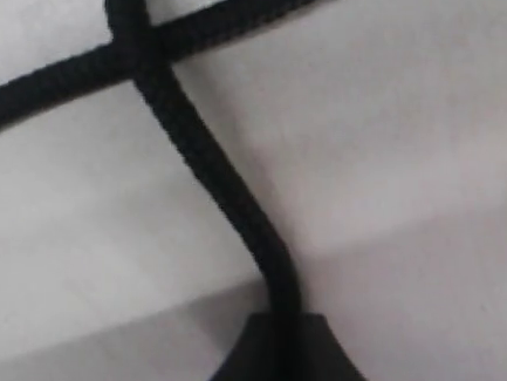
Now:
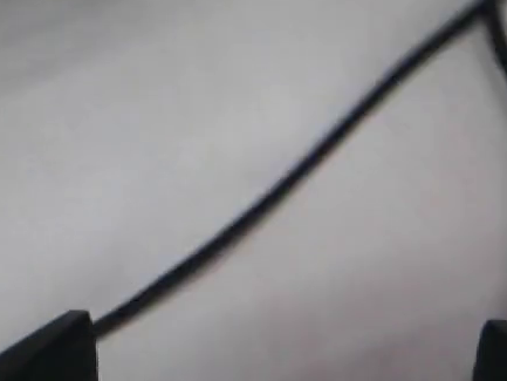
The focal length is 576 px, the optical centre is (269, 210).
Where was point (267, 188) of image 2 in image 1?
out of view
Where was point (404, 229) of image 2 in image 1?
[112, 270]
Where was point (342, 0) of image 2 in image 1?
out of view
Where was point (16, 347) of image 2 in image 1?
on the gripper
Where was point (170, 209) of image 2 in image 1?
out of view
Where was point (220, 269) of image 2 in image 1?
out of view
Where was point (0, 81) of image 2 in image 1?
out of view
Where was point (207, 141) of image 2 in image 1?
out of view
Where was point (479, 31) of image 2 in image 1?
out of view
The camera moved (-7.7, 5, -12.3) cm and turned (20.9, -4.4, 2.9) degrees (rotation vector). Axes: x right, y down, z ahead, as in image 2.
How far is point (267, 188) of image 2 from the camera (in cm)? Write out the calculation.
In image 1: out of view, so can't triangulate
Depth ≈ 23.7 cm
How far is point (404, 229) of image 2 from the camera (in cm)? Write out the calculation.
In image 1: (112, 270)
Lens distortion: small
Corrected for the turn = (112, 270) rotated by (-20.9, 4.4, -2.9) degrees = (153, 506)
Parallax in y = 506 - 229 = 277 px
Pixels from centre = 506 - 210 = 296 px
Depth = (focal length * move down - pixels from centre * move ahead) / parallax = (576 * 5 - 296 * (-12.3)) / 277 = (2880 - (-3640.8)) / 277 = 6520.8 / 277 = 23.5 cm
